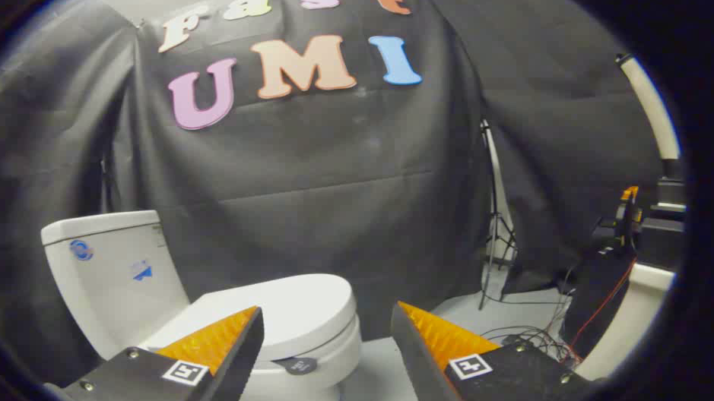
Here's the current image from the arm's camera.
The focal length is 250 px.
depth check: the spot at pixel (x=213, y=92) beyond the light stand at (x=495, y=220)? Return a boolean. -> false
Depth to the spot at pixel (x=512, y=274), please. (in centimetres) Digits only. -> 100.6
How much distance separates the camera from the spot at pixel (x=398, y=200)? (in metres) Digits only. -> 0.865
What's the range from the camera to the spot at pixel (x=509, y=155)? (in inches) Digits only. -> 36.3
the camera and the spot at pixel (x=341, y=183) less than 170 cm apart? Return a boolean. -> true
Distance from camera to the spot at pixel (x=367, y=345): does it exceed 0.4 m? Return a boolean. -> true
